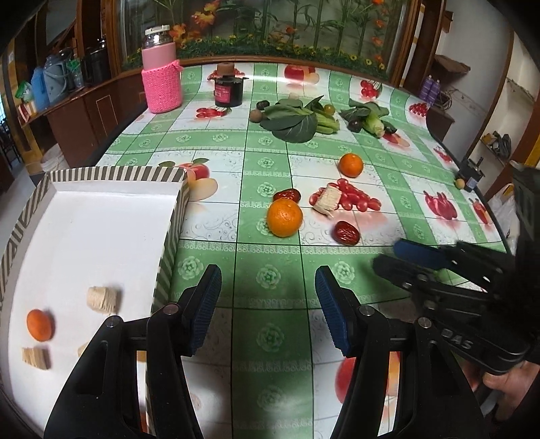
What is the distance between the camera and the spot at pixel 276,348? Answer in m. Just the number. -> 0.132
What is the distance between the camera and the spot at pixel 411,220? Answer in m. Just the number. -> 0.228
What is the distance between the camera and the spot at pixel 248,207? Answer in m. Just the number. -> 0.213
What is the distance between the camera and the spot at pixel 123,236? Answer in m. Just the number. -> 0.168
What is the distance between the camera and the spot at pixel 348,130? Answer in m. Just the number. -> 0.355
What is the distance between the camera and the spot at pixel 243,296? Answer in m. Just the number. -> 0.156
Can you tell if the spot at pixel 438,187 is more than 0.2 m away from the camera? (yes/no) -> Yes
